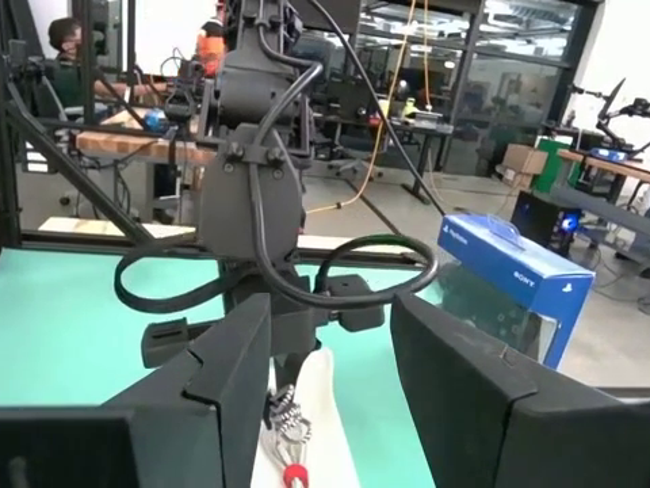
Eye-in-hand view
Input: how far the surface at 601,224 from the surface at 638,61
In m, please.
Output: ~1.593 m
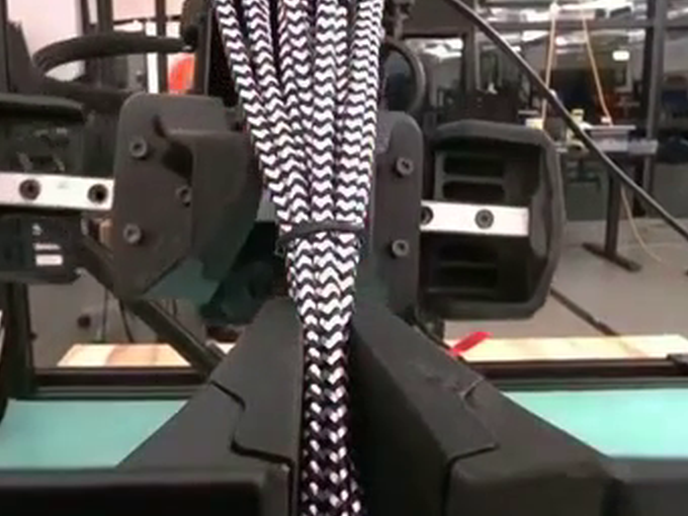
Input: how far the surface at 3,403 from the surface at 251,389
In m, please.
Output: ~0.658 m
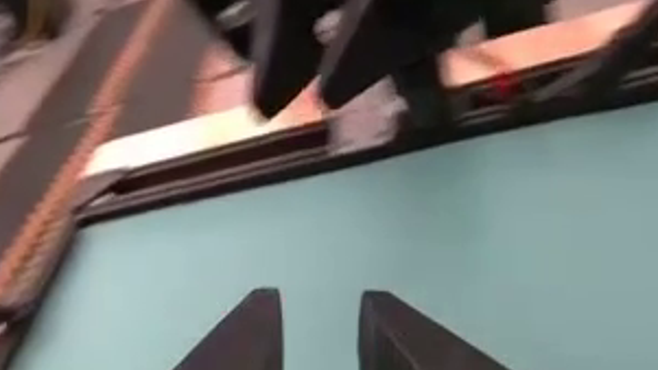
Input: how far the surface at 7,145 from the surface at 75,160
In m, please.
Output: ~0.558 m
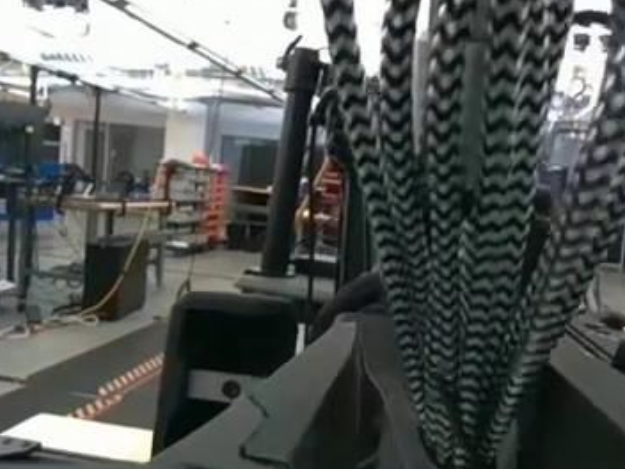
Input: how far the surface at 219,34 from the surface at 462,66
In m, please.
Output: ~5.012 m
